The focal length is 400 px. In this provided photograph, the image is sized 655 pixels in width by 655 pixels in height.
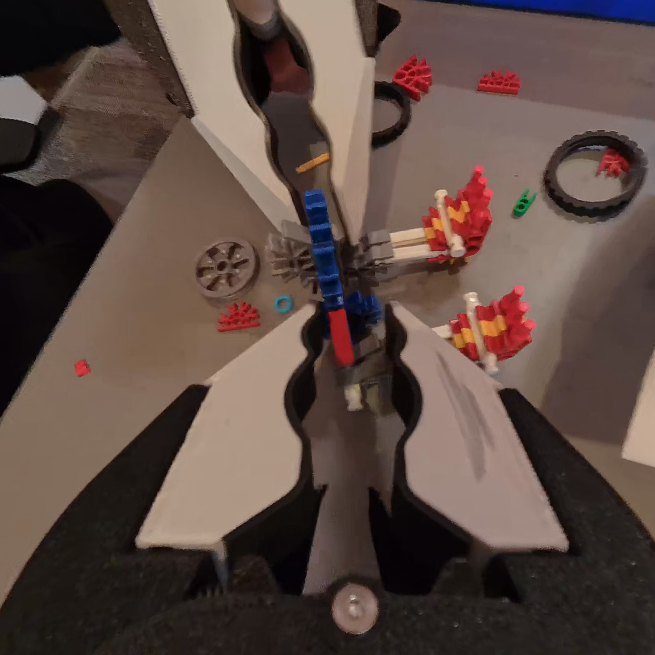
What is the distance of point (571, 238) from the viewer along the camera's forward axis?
0.623ft

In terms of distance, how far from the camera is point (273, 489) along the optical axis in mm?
70

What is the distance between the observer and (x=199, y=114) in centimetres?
15.3

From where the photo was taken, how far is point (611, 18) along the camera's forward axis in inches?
9.10

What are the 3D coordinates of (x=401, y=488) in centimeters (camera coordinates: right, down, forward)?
(1.4, 2.9, 7.0)

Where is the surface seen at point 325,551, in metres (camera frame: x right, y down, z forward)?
(0.000, 0.095, 0.165)

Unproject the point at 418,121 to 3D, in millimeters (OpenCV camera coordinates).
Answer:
(55, -120, 241)

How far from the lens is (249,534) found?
0.06m

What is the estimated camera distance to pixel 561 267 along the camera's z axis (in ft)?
0.61

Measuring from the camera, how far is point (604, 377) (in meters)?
0.16

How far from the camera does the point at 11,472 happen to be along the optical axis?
21.8 cm

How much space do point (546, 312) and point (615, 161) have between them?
3.45 inches

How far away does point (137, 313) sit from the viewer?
0.784ft

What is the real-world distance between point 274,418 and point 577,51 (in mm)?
277

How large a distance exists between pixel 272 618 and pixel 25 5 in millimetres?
356
